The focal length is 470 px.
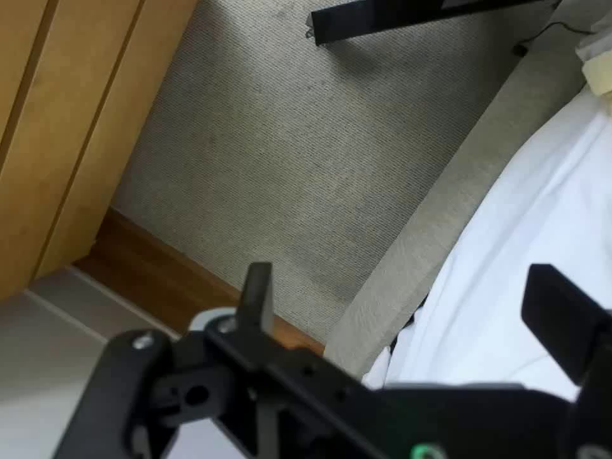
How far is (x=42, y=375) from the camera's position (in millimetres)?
987

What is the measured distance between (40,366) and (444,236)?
34.49 inches

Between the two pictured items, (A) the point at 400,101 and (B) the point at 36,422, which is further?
(A) the point at 400,101

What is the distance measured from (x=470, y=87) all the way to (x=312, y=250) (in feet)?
1.863

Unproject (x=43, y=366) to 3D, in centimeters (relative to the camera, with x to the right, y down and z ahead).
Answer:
(-56.5, 29.6, 100.8)

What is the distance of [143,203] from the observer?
132.6 centimetres

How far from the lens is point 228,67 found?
1.185 m

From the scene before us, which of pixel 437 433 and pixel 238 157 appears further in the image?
pixel 238 157

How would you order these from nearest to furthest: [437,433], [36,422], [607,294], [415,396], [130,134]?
[437,433] → [415,396] → [607,294] → [36,422] → [130,134]

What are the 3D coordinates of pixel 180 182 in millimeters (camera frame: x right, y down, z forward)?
(-345, -131, 1290)

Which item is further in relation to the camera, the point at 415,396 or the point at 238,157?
the point at 238,157

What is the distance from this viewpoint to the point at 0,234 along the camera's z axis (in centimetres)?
91.9

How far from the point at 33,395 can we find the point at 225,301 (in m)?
0.532

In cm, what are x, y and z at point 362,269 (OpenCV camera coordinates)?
(15.4, 10.9, 127.2)

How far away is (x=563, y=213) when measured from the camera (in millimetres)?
524

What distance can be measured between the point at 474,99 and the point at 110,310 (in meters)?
1.104

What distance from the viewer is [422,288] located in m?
0.820

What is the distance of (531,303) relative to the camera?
155 millimetres

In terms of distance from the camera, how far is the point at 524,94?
779 millimetres

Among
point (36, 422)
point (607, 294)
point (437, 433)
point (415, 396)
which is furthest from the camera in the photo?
point (36, 422)

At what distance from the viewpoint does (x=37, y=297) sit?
46.30 inches

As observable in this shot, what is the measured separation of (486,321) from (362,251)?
2.275 ft

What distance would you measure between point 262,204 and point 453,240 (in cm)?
61.3
